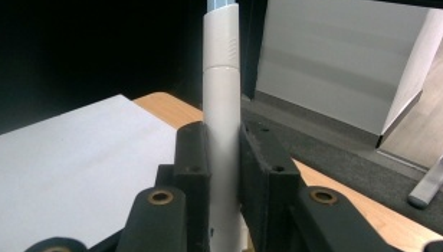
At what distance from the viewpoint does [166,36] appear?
4.083ft

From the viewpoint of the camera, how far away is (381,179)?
1.447 metres

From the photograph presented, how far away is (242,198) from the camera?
0.095m

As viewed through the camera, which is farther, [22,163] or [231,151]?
[22,163]

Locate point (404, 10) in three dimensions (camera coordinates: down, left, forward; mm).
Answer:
(-473, -750, 1353)

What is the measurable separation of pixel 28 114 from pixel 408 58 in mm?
1493

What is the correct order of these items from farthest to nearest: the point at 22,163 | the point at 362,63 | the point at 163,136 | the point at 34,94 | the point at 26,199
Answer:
the point at 362,63
the point at 34,94
the point at 163,136
the point at 22,163
the point at 26,199

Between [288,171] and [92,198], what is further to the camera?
[92,198]

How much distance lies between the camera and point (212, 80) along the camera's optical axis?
0.100 metres

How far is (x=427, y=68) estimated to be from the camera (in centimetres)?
191.3

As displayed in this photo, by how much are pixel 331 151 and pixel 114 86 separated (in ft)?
3.569

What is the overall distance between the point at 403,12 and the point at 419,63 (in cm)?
39.3

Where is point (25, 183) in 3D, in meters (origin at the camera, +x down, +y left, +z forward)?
(0.073, 0.247, 0.372)

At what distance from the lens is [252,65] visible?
1.922 m

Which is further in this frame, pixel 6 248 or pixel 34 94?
pixel 34 94

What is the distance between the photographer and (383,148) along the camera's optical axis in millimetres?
1638

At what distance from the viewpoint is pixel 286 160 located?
81 millimetres

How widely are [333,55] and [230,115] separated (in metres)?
1.654

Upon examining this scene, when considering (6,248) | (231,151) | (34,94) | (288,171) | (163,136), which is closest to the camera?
(288,171)

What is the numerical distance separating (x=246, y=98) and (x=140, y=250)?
199.8cm

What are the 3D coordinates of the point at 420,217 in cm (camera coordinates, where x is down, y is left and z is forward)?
(35.6, -76.3, 126.1)

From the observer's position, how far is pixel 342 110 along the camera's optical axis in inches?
66.70
